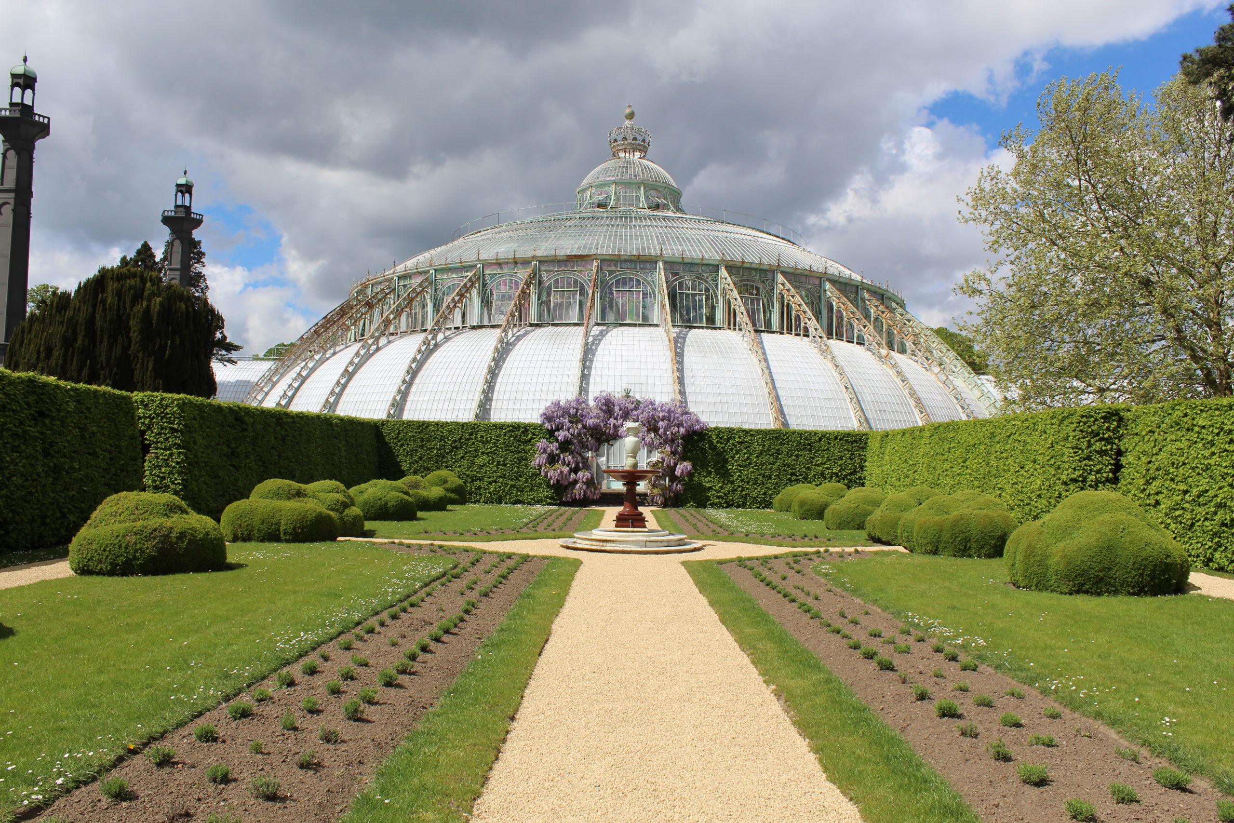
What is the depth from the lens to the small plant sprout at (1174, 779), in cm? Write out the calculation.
Edges: (1152, 772), (1189, 785)
True span across the view ≈ 25.2 cm
Apparent span = √((1189 − 1152)² + (785 − 772)²) = 39 px
Focal length ≈ 800 px
Distance from the camera = focal length × true span ÷ apparent span = 800 × 25.2 ÷ 39 = 516.9 cm
